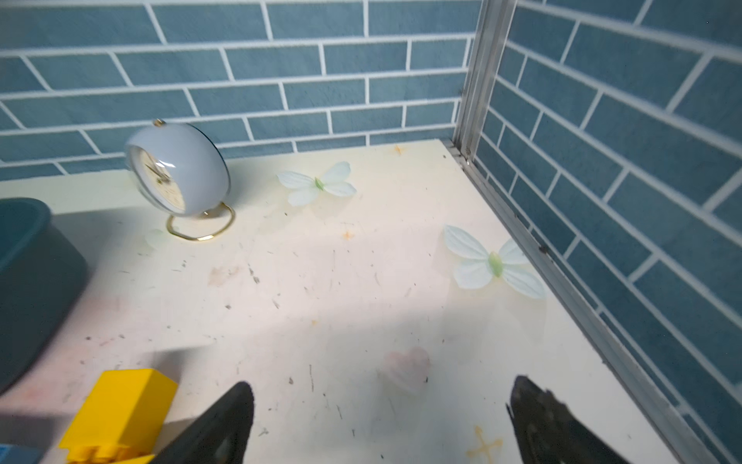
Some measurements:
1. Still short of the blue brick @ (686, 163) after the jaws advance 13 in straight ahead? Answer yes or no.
No
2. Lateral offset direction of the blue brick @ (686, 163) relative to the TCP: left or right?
Right
